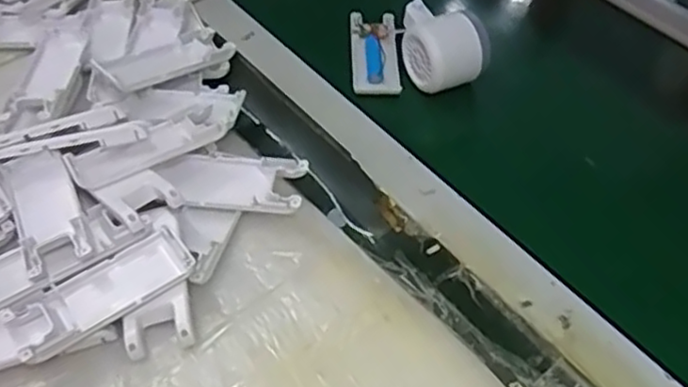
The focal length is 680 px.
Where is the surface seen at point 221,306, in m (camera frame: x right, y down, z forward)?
(-0.075, 0.069, 0.418)

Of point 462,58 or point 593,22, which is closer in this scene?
point 462,58

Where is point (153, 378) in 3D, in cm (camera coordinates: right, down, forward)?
(-10.8, 10.5, 39.0)

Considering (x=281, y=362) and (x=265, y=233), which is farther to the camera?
(x=265, y=233)

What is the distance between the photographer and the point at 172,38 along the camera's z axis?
1.841 feet

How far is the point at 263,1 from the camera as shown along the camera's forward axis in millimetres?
702

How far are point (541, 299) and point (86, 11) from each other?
0.441 m

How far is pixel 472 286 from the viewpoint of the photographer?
442 millimetres

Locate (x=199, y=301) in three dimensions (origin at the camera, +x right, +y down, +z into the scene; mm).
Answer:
(-88, 66, 418)

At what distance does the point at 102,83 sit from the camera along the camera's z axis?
53.7 cm

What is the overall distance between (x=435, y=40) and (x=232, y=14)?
0.192 m

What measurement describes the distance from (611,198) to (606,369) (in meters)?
0.491

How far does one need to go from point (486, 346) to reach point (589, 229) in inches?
20.02

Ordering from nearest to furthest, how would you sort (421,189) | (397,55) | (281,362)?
(281,362) → (421,189) → (397,55)

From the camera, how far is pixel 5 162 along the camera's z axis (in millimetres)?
460

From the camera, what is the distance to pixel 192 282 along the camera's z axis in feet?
1.393

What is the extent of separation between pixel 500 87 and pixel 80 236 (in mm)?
540

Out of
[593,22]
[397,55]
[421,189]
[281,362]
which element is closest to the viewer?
[281,362]

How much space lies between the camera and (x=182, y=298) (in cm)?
41.1

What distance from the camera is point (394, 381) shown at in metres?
0.384

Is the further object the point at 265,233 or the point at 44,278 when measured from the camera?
the point at 265,233

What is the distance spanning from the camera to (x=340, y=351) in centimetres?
39.4

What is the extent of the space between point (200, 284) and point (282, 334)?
0.209 feet
